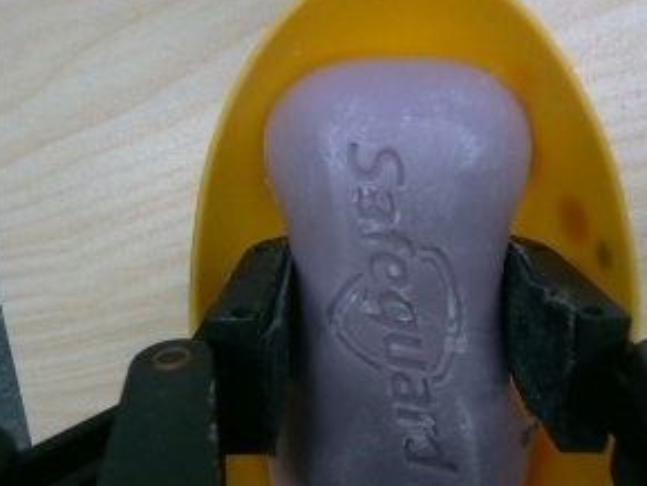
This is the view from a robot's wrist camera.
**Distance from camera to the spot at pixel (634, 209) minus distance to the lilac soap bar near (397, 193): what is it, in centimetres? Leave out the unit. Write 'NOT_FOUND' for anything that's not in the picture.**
5.4

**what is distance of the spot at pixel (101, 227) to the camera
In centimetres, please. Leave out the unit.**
15.5

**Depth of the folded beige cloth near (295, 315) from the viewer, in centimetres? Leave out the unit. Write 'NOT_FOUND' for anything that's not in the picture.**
NOT_FOUND

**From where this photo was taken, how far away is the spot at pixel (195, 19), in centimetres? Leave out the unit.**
14.8

